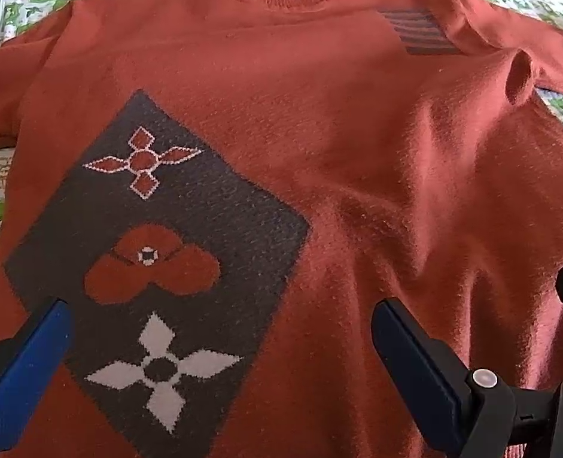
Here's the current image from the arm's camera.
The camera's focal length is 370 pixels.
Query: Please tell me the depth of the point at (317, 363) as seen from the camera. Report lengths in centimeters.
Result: It's roughly 17.1 centimeters from the lens.
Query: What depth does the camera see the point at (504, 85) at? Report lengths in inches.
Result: That's 11.3 inches.
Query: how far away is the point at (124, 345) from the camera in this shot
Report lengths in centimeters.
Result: Estimated at 16.3 centimeters.
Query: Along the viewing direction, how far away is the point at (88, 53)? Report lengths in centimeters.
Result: 26.1 centimeters from the camera.
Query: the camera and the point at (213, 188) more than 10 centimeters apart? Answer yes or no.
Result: Yes
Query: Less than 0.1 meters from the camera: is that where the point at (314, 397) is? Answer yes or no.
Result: No
